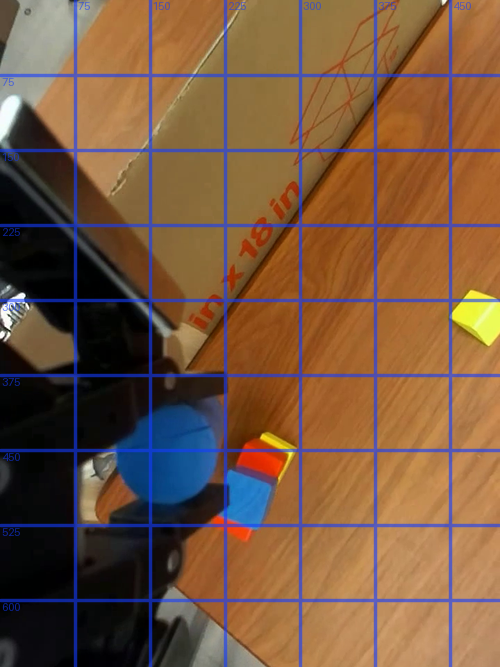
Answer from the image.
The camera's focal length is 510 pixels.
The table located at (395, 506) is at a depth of 42.4 cm.
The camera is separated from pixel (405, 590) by 41.1 cm.
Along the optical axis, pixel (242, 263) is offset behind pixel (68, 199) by 39.5 cm.
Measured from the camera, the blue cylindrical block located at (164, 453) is 15.3 cm away.
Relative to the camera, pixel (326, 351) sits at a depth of 45.8 cm.
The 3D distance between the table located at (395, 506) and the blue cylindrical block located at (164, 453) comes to 32.8 cm.
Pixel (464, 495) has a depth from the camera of 41.5 cm.
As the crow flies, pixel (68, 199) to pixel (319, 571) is 41.5 cm.
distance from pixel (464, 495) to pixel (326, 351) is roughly 16.5 cm
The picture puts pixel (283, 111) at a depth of 41.3 cm.
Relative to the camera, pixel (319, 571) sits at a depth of 42.7 cm.
